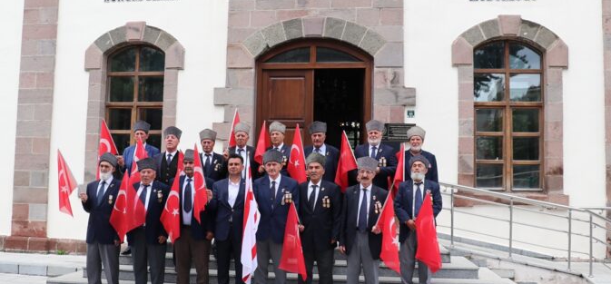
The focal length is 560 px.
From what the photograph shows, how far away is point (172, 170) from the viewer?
6989 millimetres

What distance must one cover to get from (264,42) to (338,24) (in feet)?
4.19

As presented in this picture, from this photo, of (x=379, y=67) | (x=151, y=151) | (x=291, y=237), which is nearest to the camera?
(x=291, y=237)

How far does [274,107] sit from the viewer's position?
9.57m

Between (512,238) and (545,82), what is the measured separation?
258 cm

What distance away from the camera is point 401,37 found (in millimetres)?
9162

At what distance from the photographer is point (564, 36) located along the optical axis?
29.4 feet

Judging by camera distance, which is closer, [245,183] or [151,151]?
[245,183]

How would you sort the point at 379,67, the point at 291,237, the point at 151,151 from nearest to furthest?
the point at 291,237 → the point at 151,151 → the point at 379,67

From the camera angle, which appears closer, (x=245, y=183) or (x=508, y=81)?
(x=245, y=183)

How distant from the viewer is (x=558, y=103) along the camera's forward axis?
8857 millimetres

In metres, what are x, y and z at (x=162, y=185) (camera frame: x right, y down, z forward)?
(-1.68, 0.51, 6.51)

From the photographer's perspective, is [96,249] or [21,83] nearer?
[96,249]

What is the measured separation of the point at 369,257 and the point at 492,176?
157 inches

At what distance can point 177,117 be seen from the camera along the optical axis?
956cm

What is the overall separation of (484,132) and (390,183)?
298 centimetres

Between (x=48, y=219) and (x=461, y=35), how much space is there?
25.3 feet

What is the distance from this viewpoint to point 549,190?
8750mm

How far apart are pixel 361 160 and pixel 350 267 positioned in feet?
3.87

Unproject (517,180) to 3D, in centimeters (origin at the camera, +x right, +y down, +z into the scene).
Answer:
(346, 62, 912)

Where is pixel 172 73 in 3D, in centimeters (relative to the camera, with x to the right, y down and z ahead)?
(-231, -118, 959)

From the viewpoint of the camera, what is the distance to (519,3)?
9091mm

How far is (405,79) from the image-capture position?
9.13 m
